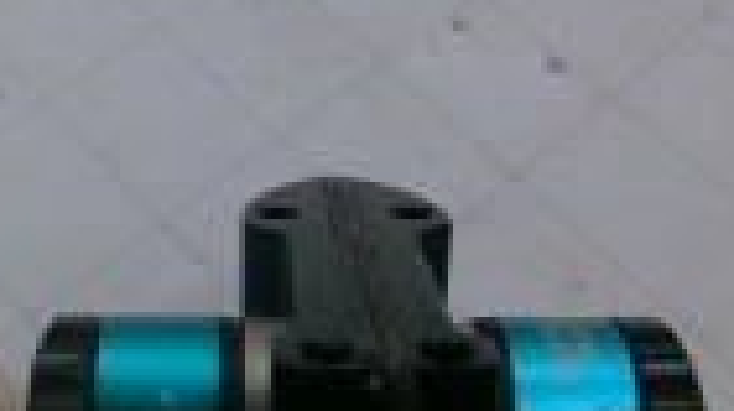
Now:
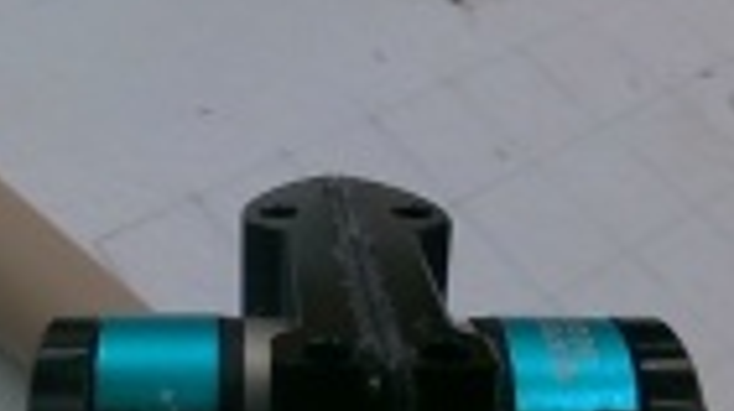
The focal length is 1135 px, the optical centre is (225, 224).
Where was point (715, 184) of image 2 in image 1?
[309, 96]
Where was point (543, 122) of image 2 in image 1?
[71, 33]
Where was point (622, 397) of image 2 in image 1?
on the gripper
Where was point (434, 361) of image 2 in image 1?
on the gripper
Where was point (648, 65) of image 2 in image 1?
out of view
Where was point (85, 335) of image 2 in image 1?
on the gripper
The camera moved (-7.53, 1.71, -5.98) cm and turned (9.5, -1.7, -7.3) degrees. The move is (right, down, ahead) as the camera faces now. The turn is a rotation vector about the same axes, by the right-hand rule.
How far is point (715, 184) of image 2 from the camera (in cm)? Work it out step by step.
Same point in image 1: (309, 96)
Lens distortion: small
With the camera's turn undone = (309, 96) rotated by (-9.5, 1.7, 7.3) degrees = (346, 298)
Parallax in x = 346 - 715 = -369 px
Pixels from centre = 346 - 225 = 121 px
Depth = (focal length · move right - pixels from centre · move ahead) / parallax = (1135 · (-7.53) - 121 · (-5.98)) / (-369) = (-8546.55 - (-723.58)) / (-369) = -7822.97 / (-369) = 21.2 cm
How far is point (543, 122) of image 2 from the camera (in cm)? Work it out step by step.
Same point in image 1: (71, 33)
Lens distortion: small
With the camera's turn undone = (71, 33) rotated by (-9.5, 1.7, 7.3) degrees = (120, 207)
Parallax in x = 120 - 543 = -423 px
Pixels from centre = 120 - 225 = -105 px
Depth = (focal length · move right - pixels from centre · move ahead) / parallax = (1135 · (-7.53) - (-105) · (-5.98)) / (-423) = (-8546.55 - 627.9) / (-423) = -9174.45 / (-423) = 21.7 cm
